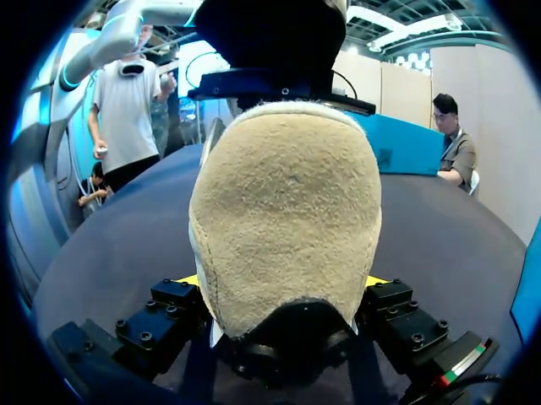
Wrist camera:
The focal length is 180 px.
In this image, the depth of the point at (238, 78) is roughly nine centimetres.
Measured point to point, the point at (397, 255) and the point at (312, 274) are fifteen centimetres apart.
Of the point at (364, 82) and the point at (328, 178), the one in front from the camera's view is the point at (328, 178).
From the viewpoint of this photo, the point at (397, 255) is fifteen centimetres away.
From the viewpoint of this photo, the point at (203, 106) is one hundred seventy-one centimetres away.
